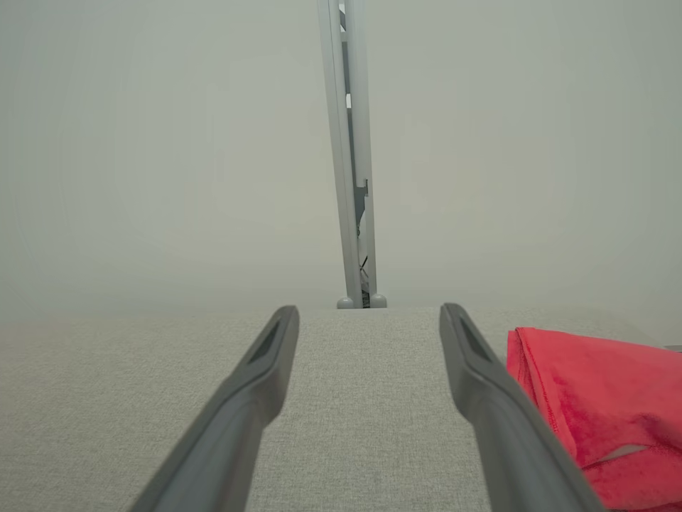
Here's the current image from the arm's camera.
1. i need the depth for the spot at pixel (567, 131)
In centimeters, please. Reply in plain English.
The camera is separated from the spot at pixel (567, 131) by 64 cm.
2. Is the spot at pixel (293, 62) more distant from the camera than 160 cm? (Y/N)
N.
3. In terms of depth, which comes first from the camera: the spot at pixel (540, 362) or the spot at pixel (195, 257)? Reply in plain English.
When the spot at pixel (540, 362) and the spot at pixel (195, 257) are compared by distance to the camera, the closer is the spot at pixel (540, 362).
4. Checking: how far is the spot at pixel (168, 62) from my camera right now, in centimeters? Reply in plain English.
The depth of the spot at pixel (168, 62) is 69 cm.
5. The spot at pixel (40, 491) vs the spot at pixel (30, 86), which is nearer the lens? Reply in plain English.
Between the spot at pixel (40, 491) and the spot at pixel (30, 86), the one that comes first in depth is the spot at pixel (40, 491).
